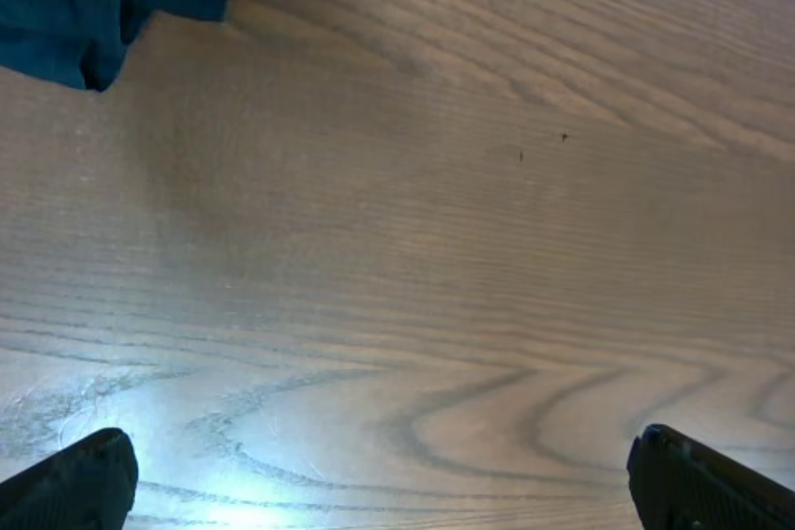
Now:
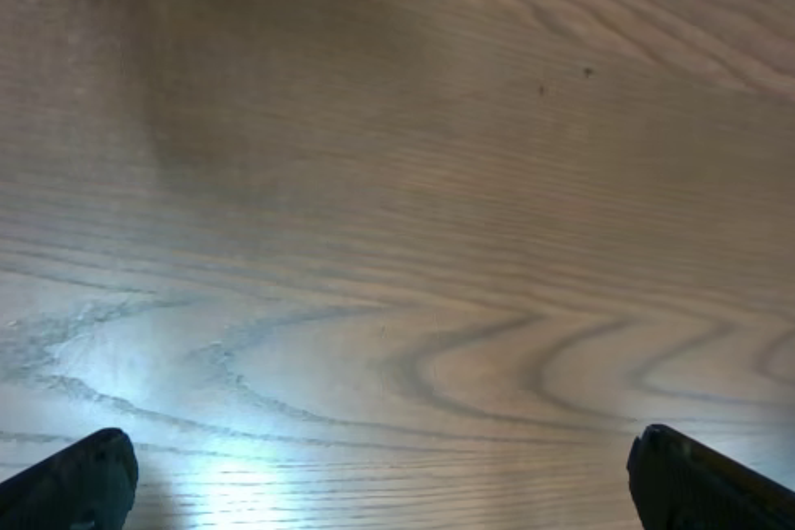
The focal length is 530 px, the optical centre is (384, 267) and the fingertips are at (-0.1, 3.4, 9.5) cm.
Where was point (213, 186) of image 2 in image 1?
[212, 260]
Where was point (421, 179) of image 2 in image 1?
[411, 245]
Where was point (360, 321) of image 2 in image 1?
[356, 385]
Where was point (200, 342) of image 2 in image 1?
[200, 411]
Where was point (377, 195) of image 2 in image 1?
[369, 262]
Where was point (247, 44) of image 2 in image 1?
[244, 128]
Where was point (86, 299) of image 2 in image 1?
[89, 374]
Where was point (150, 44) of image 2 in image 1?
[152, 133]
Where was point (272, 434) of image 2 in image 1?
[271, 501]
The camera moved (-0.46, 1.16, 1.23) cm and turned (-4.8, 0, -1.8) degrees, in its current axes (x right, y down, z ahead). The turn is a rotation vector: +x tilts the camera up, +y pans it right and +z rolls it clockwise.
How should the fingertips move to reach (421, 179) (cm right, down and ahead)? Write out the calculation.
Same point in image 1: (411, 245)
Lens distortion: small
With the camera's turn undone = (411, 245) rotated by (4.8, 0, 1.8) degrees = (413, 201)
Disparity in y = 201 - 179 = 22 px
Pixels from centre = 201 - 267 = -66 px
Depth = (focal length × move down - pixels from centre × move ahead) / disparity = (530 × 1.16 - (-66) × 1.23) / 22 = (614.8 - (-81.18)) / 22 = 695.98 / 22 = 31.6 cm
Right of the camera = (x - centre x) × depth / focal length = (421 - 384) × 31.6 / 530 = 2.2 cm
Down from the camera = (y - centre y) × depth / focal length = (179 - 267) × 31.6 / 530 = -5.2 cm
Offset = (right, down, depth) - fingertips = (2.2, -5.2, 31.6) - (-0.1, 3.4, 9.5) = (2.3, -8.6, 22.1) cm
Between the fingers? no
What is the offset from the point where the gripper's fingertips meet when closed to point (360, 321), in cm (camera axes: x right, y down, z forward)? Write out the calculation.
Same point in image 1: (356, 385)
Lens distortion: small
With the camera's turn undone = (356, 385) rotated by (4.8, 0, 1.8) degrees = (353, 338)
Disparity in y = 338 - 321 = 17 px
Pixels from centre = 338 - 267 = 71 px
Depth = (focal length × move down - pixels from centre × move ahead) / disparity = (530 × 1.16 - 71 × 1.23) / 17 = (614.8 - 87.33) / 17 = 527.47 / 17 = 31.0 cm
Right of the camera = (x - centre x) × depth / focal length = (360 - 384) × 31.0 / 530 = -1.4 cm
Down from the camera = (y - centre y) × depth / focal length = (321 - 267) × 31.0 / 530 = 3.2 cm
Offset = (right, down, depth) - fingertips = (-1.4, 3.2, 31.0) - (-0.1, 3.4, 9.5) = (-1.3, -0.2, 21.5) cm
Between the fingers? no
